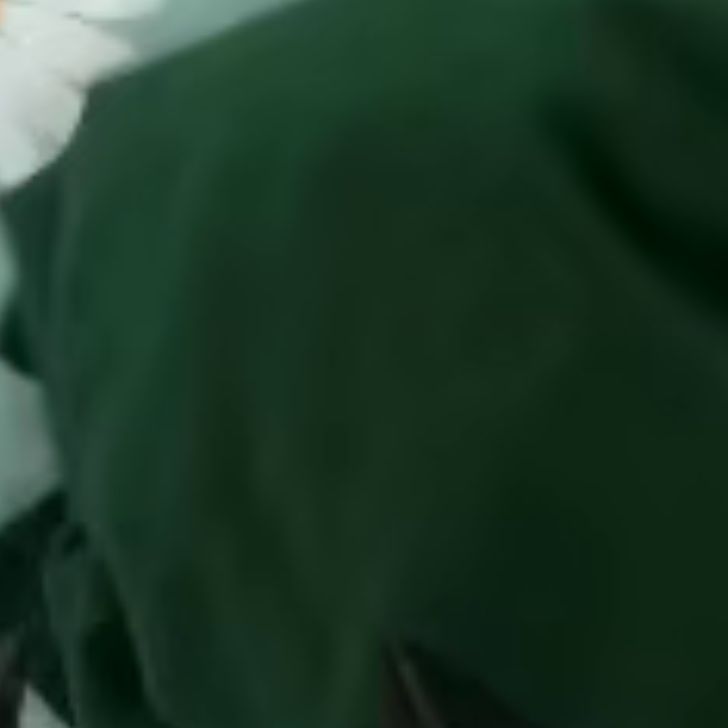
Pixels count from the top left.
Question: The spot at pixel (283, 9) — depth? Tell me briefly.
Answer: The depth at the spot at pixel (283, 9) is 333 mm.

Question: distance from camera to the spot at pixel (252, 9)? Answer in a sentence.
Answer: The estimated depth of the spot at pixel (252, 9) from the camera is 341 mm.

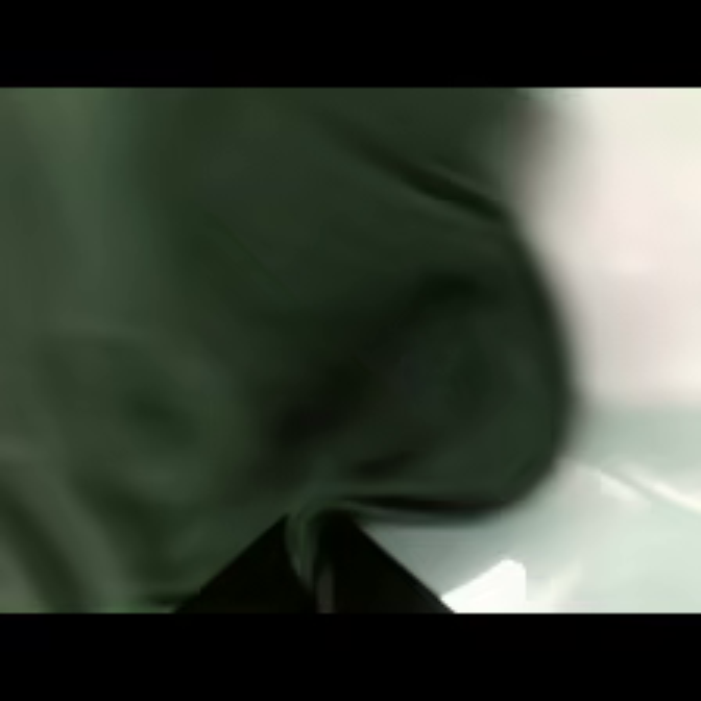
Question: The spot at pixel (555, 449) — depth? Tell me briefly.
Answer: The depth at the spot at pixel (555, 449) is 158 mm.

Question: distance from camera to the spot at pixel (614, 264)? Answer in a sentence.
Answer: The estimated depth of the spot at pixel (614, 264) from the camera is 132 mm.

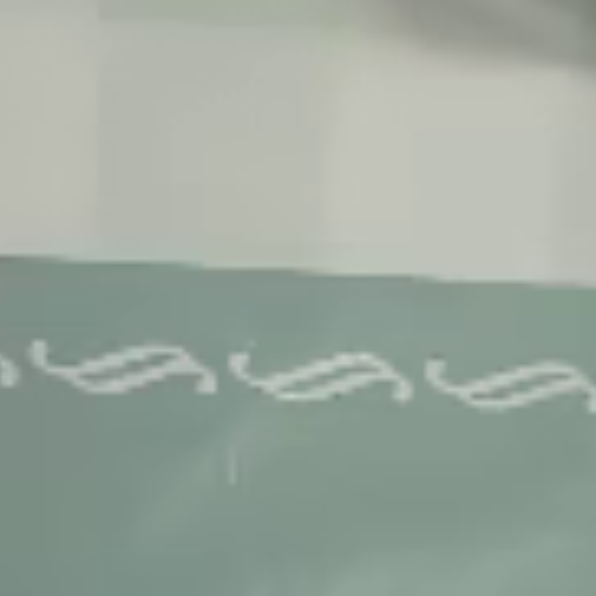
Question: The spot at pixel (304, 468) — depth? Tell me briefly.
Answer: The depth at the spot at pixel (304, 468) is 288 mm.

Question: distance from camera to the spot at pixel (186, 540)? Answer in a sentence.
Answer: The estimated depth of the spot at pixel (186, 540) from the camera is 290 mm.

